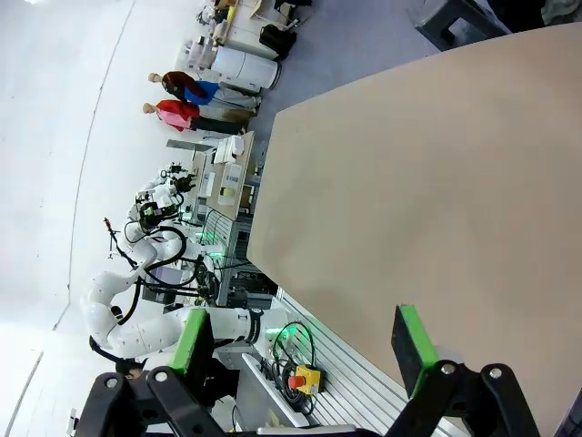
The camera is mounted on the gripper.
Operator: What's nearer the camera in this picture, pixel (45,35) or pixel (274,127)?
Robot: pixel (274,127)
Operator: What depth does the camera see pixel (131,129) at (m)?
Robot: 4.91 metres
Operator: Verify: pixel (480,31) has smaller depth from the camera than pixel (55,140). Return a boolean.
Robot: true
Operator: Order pixel (397,367) and pixel (33,272) by distance to the camera: which is closest?
Robot: pixel (397,367)
